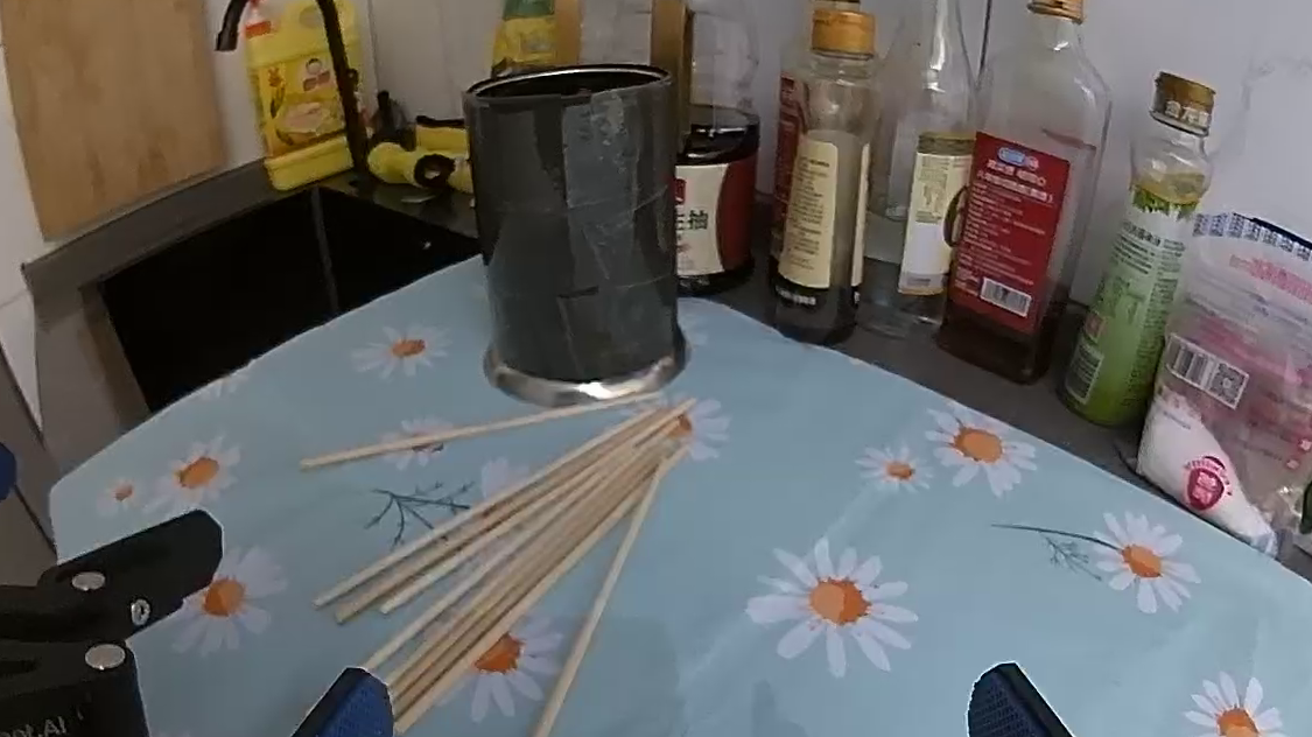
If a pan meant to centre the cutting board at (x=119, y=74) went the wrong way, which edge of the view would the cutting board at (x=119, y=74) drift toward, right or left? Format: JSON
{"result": "left"}
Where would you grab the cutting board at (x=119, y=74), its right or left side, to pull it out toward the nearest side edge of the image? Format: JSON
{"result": "left"}
